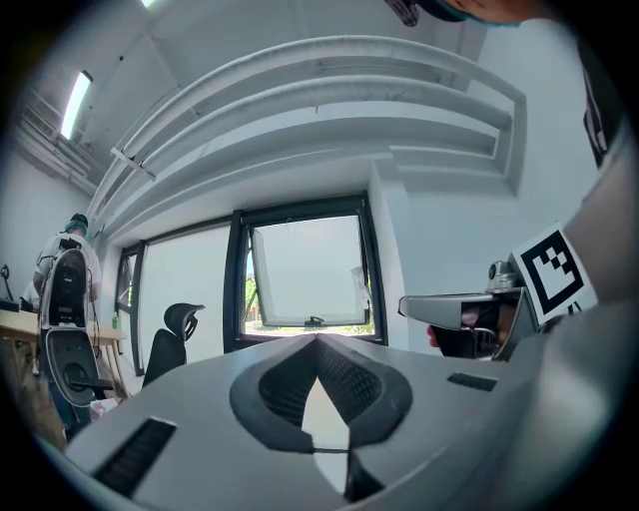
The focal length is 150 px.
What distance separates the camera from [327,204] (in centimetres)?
92.4

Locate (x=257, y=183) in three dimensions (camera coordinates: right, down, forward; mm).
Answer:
(-361, -407, 779)

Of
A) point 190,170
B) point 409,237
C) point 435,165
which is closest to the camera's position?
point 409,237

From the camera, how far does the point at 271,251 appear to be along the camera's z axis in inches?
42.91

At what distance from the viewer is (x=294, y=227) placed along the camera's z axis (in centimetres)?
106.7

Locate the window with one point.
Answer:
(305, 271)

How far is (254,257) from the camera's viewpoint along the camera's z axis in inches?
42.45

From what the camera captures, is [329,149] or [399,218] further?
[329,149]

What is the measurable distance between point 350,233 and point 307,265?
386 mm

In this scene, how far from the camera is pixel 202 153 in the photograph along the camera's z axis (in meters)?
0.697

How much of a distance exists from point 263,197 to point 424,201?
92.3 centimetres

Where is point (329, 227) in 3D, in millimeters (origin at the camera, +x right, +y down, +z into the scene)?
(68, -190, 1040)

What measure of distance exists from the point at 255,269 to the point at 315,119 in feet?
3.441

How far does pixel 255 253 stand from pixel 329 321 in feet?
2.475

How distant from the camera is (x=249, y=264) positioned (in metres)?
1.067

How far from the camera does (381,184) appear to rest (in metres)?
0.618

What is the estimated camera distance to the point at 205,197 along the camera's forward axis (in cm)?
80.3

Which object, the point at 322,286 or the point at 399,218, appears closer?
the point at 399,218
